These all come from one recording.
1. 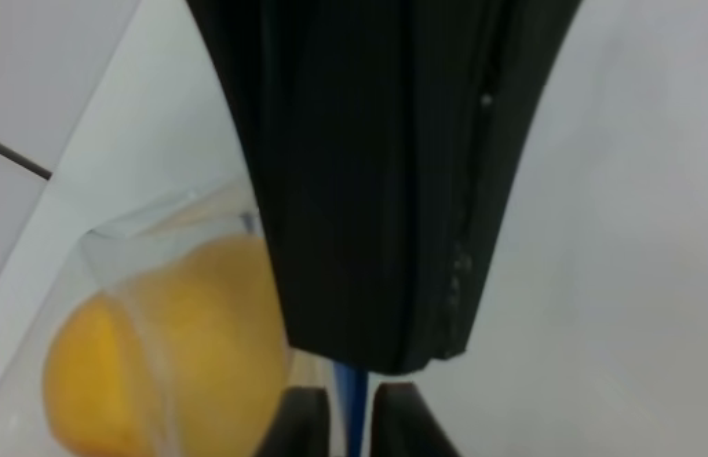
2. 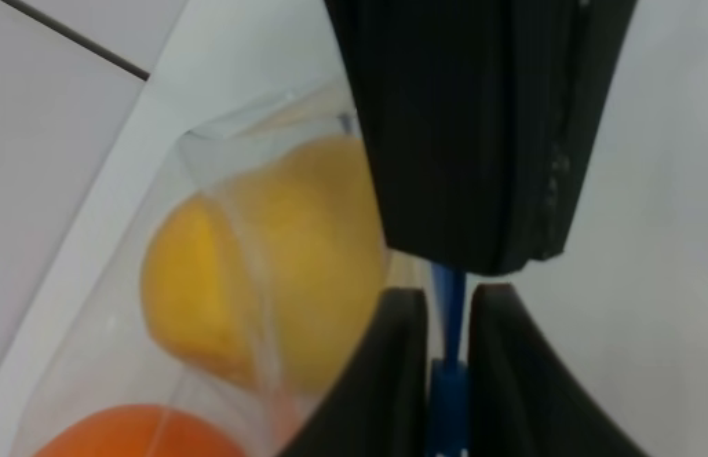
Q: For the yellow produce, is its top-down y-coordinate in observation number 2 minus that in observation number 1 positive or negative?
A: negative
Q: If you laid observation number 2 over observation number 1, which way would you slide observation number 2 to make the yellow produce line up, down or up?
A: down
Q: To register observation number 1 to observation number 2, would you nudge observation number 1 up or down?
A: up
